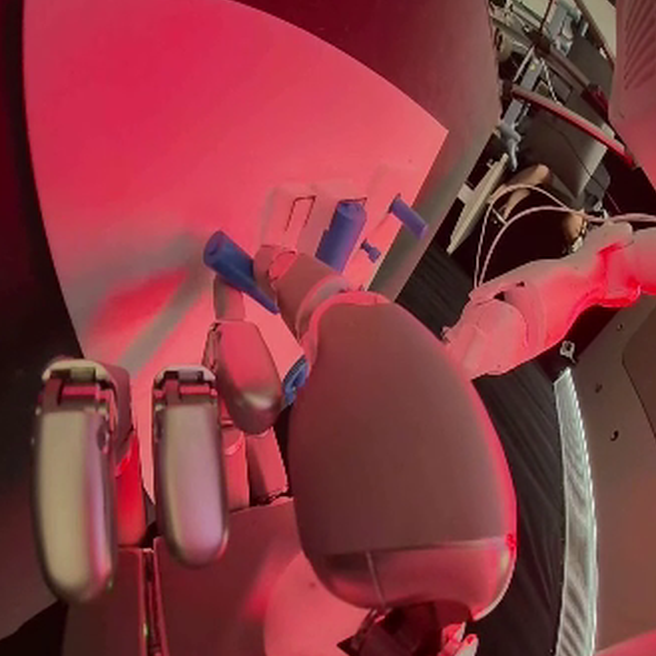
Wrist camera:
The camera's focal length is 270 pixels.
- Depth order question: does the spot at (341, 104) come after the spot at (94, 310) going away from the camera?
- yes
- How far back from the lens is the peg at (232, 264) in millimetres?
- 120 millimetres
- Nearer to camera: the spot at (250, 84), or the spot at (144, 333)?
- the spot at (250, 84)
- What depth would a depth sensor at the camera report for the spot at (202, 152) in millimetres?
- 89 millimetres
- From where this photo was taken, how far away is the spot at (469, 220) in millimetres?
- 1557 millimetres
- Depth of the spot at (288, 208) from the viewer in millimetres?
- 137 millimetres
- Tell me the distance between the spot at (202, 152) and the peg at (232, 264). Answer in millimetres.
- 44 millimetres
